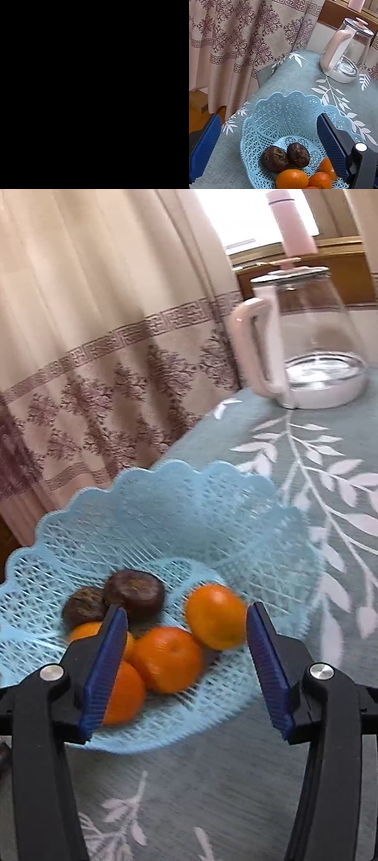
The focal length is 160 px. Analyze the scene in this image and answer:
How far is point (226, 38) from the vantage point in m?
0.736

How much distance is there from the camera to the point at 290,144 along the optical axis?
23.0 centimetres

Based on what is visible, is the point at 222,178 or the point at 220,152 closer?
the point at 222,178

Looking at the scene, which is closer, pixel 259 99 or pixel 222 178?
pixel 222 178

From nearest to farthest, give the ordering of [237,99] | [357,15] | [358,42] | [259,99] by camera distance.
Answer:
[259,99], [358,42], [357,15], [237,99]

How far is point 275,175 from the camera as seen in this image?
0.688ft

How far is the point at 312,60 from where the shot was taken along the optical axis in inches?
21.61

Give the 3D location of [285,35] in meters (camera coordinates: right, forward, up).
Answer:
(0.014, 0.665, 0.258)

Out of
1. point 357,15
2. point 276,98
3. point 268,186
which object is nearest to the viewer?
point 268,186

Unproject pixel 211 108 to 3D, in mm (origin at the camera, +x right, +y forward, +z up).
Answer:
(-499, 1025, -106)

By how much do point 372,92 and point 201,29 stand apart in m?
0.949

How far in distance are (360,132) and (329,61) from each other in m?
0.220

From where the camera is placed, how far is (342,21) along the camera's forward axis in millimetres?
618

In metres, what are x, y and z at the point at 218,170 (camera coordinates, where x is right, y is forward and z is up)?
(-0.086, 0.190, -0.109)

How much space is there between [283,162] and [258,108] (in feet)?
0.281

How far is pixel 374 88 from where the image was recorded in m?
0.552

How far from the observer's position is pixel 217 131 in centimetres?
10.6

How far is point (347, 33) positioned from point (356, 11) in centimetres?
31.2

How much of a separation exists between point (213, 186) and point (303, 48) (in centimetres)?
66.9

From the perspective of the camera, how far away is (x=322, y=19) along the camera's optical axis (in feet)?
2.116

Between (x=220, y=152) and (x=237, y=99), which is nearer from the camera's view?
(x=220, y=152)

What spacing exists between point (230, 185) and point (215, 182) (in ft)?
0.070

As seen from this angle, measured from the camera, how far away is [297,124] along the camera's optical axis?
290mm
